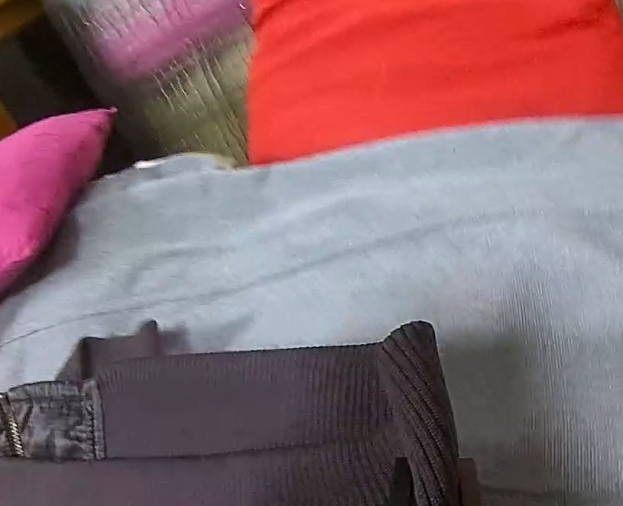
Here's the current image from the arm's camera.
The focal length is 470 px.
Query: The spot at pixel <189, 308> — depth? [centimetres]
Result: 32.5 centimetres
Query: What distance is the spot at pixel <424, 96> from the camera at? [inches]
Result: 15.0 inches
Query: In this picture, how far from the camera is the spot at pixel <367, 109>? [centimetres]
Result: 40.6 centimetres
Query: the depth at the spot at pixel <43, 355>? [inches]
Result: 14.8 inches
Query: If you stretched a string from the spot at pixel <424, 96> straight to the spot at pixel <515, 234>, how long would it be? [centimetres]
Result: 19.8 centimetres
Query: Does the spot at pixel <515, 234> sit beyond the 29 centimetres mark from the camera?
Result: No
